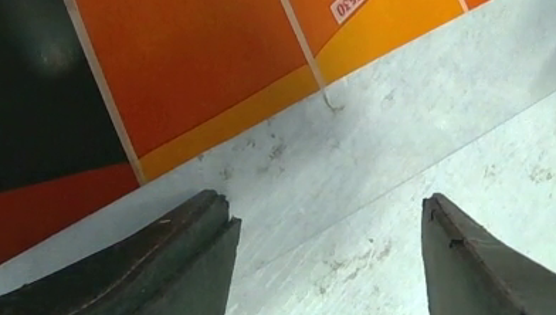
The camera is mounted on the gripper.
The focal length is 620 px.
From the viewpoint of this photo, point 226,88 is 0.143 m away.
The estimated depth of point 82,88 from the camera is 0.127 m.
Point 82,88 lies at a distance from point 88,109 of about 0.005 m.
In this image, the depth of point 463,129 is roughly 0.192 m.
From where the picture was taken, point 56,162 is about 0.130 m away.
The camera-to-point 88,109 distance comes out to 0.129 m.
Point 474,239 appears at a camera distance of 0.106 m.
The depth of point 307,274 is 0.180 m.
